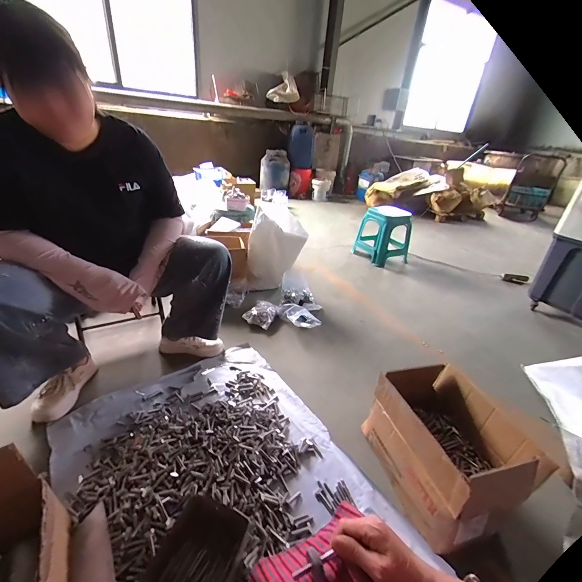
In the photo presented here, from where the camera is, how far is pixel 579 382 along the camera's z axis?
1072mm

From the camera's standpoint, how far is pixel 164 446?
78.4 centimetres

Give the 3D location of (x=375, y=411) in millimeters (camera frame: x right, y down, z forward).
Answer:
(256, 363, 883)

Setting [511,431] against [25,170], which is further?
[25,170]

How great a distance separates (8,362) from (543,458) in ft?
4.360

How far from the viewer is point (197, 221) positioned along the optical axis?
2.239m

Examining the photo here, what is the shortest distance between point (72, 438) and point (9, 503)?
312mm

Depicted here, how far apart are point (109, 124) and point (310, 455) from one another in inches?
44.89

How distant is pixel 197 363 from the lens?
120.9 centimetres

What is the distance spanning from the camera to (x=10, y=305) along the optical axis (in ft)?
2.346

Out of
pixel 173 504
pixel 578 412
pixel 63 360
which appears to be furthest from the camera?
pixel 578 412

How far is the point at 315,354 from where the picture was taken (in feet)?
4.262

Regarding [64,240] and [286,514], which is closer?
[286,514]

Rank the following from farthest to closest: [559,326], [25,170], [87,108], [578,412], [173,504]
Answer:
[559,326]
[578,412]
[25,170]
[87,108]
[173,504]

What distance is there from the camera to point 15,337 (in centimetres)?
75.3

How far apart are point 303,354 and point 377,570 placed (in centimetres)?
97.2

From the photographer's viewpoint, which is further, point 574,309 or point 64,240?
point 574,309

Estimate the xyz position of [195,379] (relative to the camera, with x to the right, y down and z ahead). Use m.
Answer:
(-0.367, 0.339, 1.126)

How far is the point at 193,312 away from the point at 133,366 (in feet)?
1.100

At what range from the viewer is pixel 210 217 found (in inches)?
89.19

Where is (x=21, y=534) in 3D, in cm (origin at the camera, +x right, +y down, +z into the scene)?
(-55.4, 49.9, 60.3)

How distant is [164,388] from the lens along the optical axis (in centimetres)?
107.0

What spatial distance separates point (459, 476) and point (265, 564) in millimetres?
430
